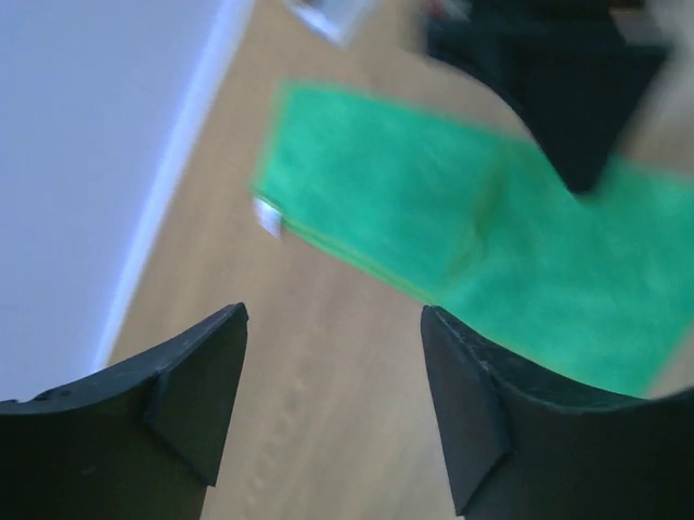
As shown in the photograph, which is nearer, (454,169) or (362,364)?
(454,169)

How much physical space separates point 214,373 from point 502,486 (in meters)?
0.075

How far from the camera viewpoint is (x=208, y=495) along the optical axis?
0.359ft

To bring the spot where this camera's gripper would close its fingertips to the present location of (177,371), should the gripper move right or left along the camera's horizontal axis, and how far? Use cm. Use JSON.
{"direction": "left", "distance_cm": 3.1}

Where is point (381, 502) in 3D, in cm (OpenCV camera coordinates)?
(2.5, 19.4, 34.6)

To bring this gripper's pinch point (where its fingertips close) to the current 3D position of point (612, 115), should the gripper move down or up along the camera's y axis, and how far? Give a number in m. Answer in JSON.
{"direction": "up", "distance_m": 0.080}

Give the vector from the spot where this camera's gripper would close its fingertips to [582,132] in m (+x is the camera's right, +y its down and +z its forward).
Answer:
(0.107, -0.074, 0.034)

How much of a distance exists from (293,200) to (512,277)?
217 mm

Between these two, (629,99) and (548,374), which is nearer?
(548,374)

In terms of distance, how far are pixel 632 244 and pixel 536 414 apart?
26.3 cm

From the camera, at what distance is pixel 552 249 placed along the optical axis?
29.0 cm

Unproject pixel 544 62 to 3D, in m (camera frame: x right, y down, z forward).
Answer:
(0.079, -0.082, 0.169)

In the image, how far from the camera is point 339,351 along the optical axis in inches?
14.85

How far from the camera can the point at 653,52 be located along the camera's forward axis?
157 millimetres

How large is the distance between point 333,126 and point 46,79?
31.3 centimetres

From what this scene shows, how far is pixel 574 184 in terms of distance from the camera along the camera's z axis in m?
0.200

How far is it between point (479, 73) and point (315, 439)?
32.7 centimetres

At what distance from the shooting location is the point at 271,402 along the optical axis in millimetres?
412

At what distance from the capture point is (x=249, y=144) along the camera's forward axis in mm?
456

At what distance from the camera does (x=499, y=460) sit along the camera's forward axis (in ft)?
0.241

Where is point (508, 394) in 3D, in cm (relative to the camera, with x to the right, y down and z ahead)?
(2.7, 2.2, 7.2)

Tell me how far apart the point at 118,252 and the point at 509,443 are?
620 mm

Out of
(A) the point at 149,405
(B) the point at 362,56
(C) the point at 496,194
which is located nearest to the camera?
(A) the point at 149,405

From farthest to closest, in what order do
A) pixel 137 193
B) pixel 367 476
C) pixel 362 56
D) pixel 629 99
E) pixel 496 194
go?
pixel 137 193
pixel 362 56
pixel 367 476
pixel 496 194
pixel 629 99

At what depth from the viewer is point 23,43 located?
41.5 cm

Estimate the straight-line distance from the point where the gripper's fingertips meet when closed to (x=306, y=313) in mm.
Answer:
254

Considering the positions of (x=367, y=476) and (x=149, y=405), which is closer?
(x=149, y=405)
